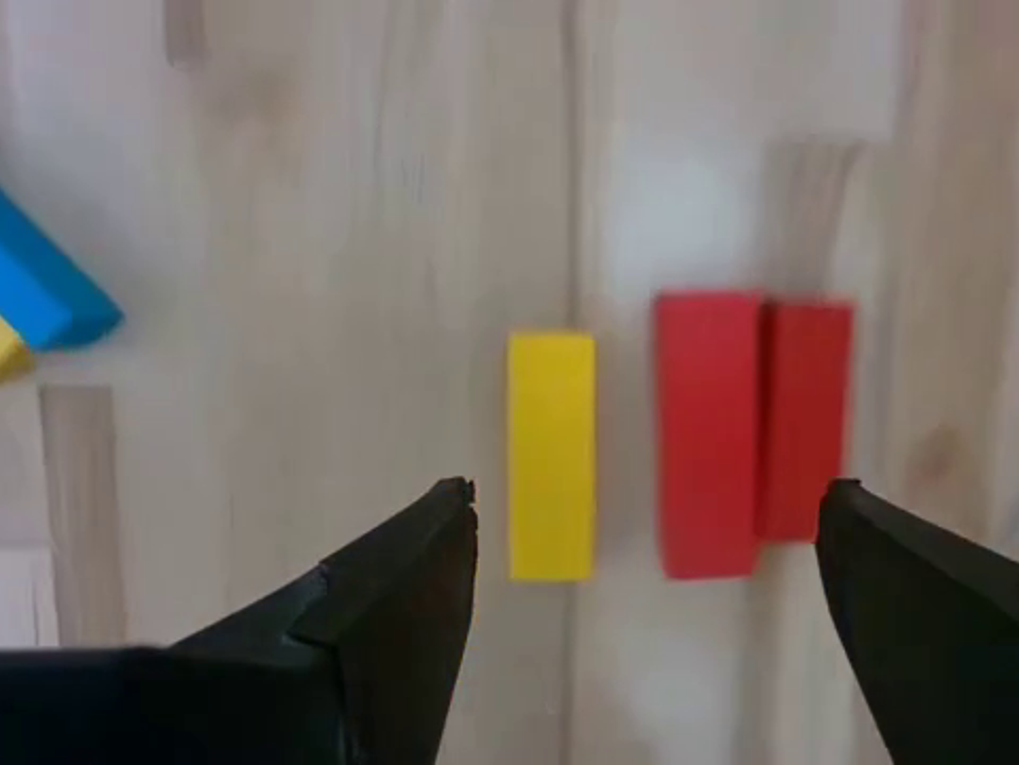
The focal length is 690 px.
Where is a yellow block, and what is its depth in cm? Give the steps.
Position in the image: (550, 360)
Opposite edges: (551, 334), (551, 581)
Size in pixels = 581 - 334 = 247 px
Physical size ≈ 7.5 cm
Distance from the camera = focal length · physical size / size in pixels = 690 · 7.5 / 247 = 21.0 cm
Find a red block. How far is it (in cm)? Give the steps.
Position in the image: (705, 328)
Opposite edges: (707, 292), (707, 576)
Size in pixels = 576 - 292 = 284 px
Physical size ≈ 8.7 cm
Distance from the camera = focal length · physical size / size in pixels = 690 · 8.7 / 284 = 21.1 cm
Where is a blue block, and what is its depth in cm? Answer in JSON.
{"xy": [13, 266], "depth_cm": 18.3}
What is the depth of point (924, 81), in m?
0.214
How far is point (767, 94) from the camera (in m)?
0.211
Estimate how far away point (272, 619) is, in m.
0.063
